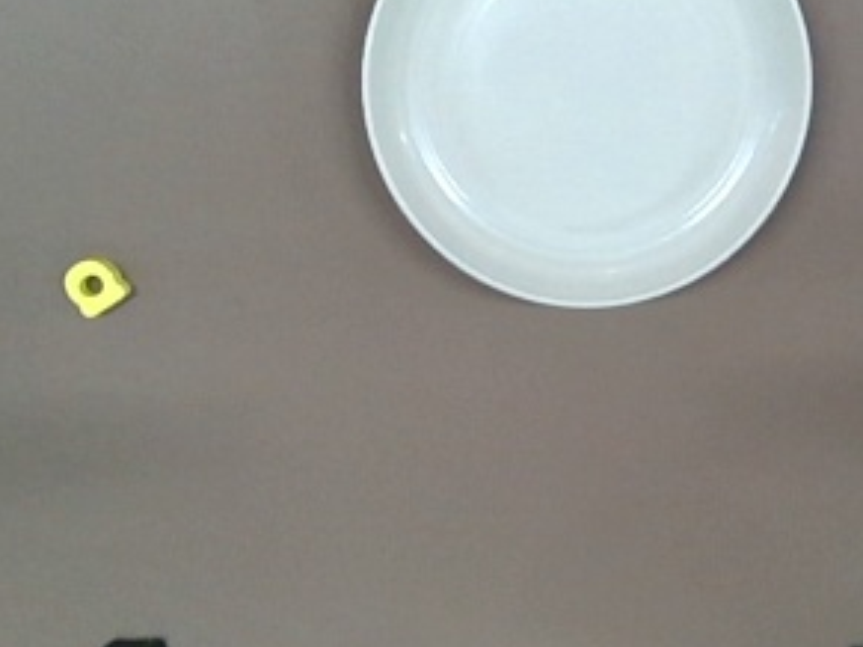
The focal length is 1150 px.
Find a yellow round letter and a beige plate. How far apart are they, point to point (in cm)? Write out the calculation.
Yellow round letter: pixel (99, 289), depth ≈ 55.2 cm
Beige plate: pixel (588, 78), depth ≈ 52.6 cm
Offset across the image ≈ 25.5 cm
Depth offset = 55.2 - 52.6 = 2.6 cm
Total distance = √(offset across the image² + depth offset²) = √(25.5² + 2.6²) = 25.6 cm
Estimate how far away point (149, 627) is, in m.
0.596
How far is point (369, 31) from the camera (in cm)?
49.9
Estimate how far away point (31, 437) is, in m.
0.570
